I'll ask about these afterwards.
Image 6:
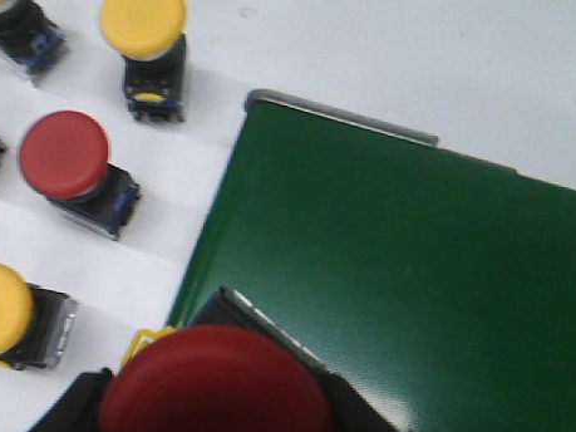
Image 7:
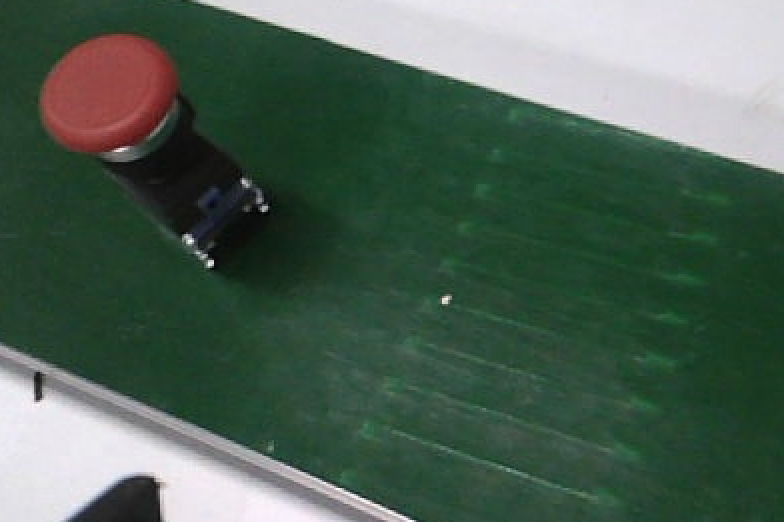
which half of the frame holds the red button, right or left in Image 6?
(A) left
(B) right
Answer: (A) left
